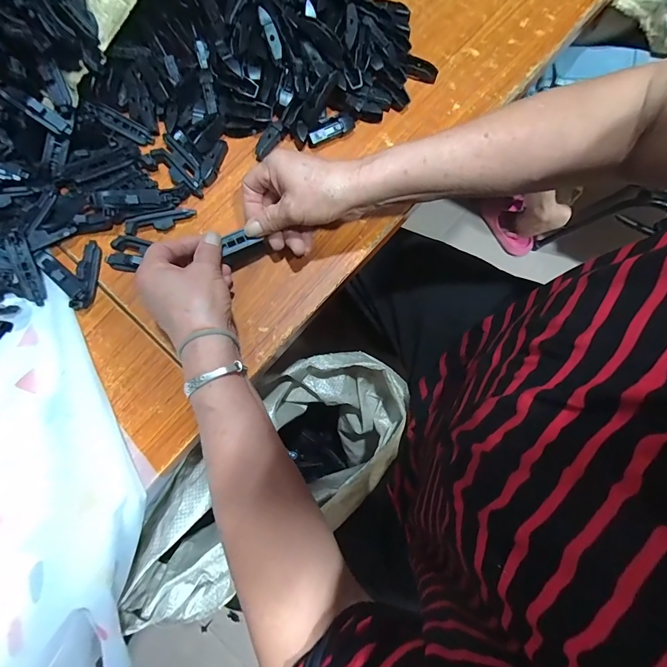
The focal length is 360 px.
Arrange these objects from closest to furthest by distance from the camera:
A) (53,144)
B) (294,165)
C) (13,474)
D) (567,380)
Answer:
(567,380), (294,165), (13,474), (53,144)

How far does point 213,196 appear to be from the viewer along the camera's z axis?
405mm

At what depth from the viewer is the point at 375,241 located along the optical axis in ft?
1.292

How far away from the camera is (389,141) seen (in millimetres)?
412

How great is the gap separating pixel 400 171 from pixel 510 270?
2.754 ft

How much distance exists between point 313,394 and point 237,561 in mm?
299

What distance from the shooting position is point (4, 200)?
1.188 feet

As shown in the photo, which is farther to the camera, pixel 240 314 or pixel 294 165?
pixel 240 314

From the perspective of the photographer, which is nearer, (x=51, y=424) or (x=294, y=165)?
(x=294, y=165)

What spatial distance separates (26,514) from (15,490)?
25 millimetres

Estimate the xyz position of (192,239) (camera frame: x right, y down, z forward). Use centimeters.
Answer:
(-13.5, -9.0, 34.6)

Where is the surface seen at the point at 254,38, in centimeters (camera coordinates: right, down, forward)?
(-8.5, -32.0, 39.3)

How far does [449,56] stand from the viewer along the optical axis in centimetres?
43.1

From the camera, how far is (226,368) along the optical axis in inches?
10.64

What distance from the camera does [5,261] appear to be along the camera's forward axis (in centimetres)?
37.2

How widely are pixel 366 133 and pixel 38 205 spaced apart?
0.359 meters

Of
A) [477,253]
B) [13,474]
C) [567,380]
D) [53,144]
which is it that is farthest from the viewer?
[477,253]

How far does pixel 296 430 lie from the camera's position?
0.789 metres

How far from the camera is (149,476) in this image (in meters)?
0.355

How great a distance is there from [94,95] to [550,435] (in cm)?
54.1

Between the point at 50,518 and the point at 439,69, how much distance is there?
62.9 centimetres

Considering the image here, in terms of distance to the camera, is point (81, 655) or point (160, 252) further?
point (81, 655)

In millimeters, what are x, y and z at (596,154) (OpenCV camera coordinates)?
(198, -135, 272)
